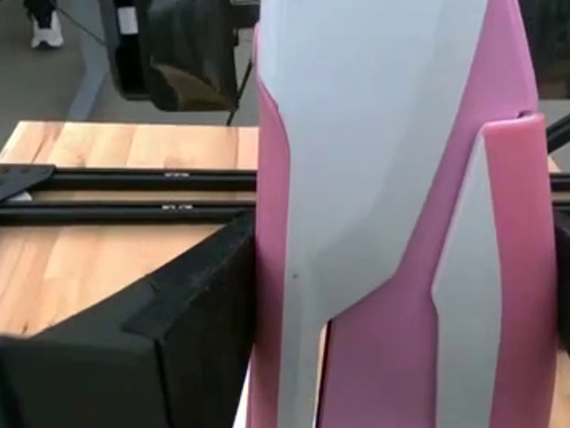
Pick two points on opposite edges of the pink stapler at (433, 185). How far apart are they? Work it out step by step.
Actual size ≈ 5.0 cm
Edge pixels: (258, 185), (549, 185)
Size in pixels = 549 − 258 = 291 px
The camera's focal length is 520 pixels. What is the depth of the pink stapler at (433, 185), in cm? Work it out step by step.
Distance from the camera = focal length × actual size ÷ size in pixels = 520 × 5.0 ÷ 291 = 8.9 cm
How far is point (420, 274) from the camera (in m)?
0.09
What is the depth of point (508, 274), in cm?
8.7
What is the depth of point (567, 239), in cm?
9.3
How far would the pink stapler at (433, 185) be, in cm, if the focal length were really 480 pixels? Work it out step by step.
Distance from the camera = focal length × actual size ÷ size in pixels = 480 × 5.0 ÷ 291 = 8.2 cm
